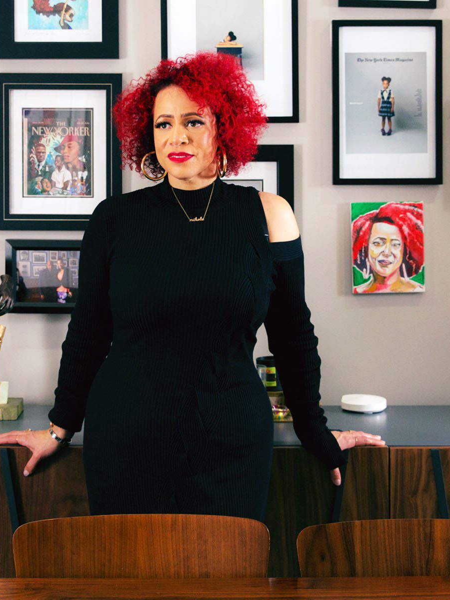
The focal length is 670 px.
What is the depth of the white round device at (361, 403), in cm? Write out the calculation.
Edge pixels: (341, 402), (386, 405)
Real size ≈ 14.2 cm
Size in the image = √((386 − 341)² + (405 − 402)²) = 45 px
Depth = focal length × real size ÷ size in the image = 670 × 14.2 ÷ 45 = 211.4 cm
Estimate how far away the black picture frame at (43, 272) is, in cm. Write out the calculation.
Edge pixels: (5, 272), (78, 272)
Real size ≈ 23.8 cm
Size in the image = 78 − 5 = 73 px
Depth = focal length × real size ÷ size in the image = 670 × 23.8 ÷ 73 = 218.4 cm
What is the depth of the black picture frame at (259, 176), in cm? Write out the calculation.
Edge pixels: (224, 179), (294, 178)
Real size ≈ 22.5 cm
Size in the image = √((294 − 224)² + (179 − 178)²) = 70 px
Depth = focal length × real size ÷ size in the image = 670 × 22.5 ÷ 70 = 215.4 cm
